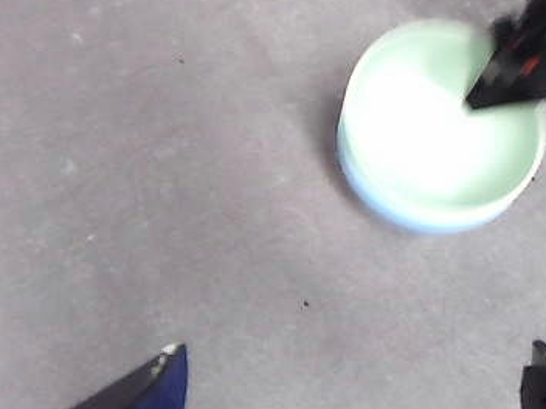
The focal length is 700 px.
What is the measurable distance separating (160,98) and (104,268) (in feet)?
0.511

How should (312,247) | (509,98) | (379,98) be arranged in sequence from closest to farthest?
1. (509,98)
2. (379,98)
3. (312,247)

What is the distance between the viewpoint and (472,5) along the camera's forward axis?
0.653m

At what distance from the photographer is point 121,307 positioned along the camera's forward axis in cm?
51.5

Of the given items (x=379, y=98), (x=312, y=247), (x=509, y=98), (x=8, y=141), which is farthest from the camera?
(x=8, y=141)

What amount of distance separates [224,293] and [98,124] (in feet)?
0.589

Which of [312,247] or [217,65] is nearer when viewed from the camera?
[312,247]

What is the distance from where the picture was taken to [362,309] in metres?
0.512

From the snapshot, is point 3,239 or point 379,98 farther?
point 3,239

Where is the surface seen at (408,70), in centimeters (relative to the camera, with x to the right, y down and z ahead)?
(9.8, -9.7, 50.3)

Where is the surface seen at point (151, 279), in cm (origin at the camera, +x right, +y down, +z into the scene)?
(-8.8, 5.5, 52.5)

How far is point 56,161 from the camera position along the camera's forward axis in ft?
1.882

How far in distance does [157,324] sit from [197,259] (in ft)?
0.184

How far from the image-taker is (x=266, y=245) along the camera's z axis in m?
0.536

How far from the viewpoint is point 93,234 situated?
0.543 m

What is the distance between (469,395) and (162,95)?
344 millimetres

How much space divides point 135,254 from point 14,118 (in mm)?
158

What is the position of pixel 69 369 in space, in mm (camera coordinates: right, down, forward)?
(-137, 112, 496)

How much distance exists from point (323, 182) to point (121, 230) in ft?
0.518

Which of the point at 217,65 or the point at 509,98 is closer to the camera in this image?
the point at 509,98

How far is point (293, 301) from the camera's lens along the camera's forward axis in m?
0.515

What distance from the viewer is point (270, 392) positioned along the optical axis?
19.09 inches

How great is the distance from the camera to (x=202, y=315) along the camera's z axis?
1.679 feet
